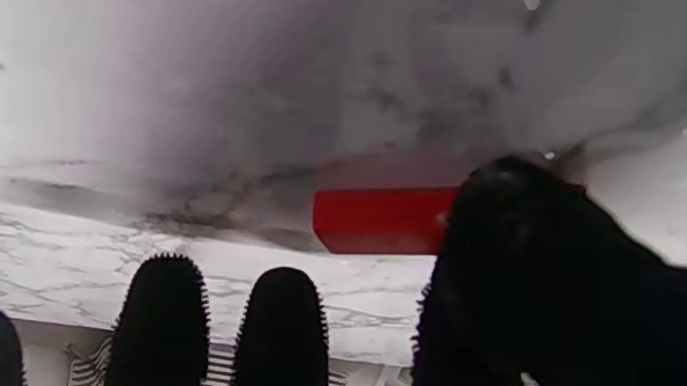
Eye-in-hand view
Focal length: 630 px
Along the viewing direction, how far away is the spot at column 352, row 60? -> 7.1 centimetres
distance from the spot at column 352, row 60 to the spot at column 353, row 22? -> 0.8 centimetres
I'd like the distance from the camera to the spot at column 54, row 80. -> 7.6 centimetres
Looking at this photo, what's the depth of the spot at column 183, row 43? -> 6.7 centimetres
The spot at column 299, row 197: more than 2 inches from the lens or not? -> yes
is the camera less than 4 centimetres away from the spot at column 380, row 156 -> no
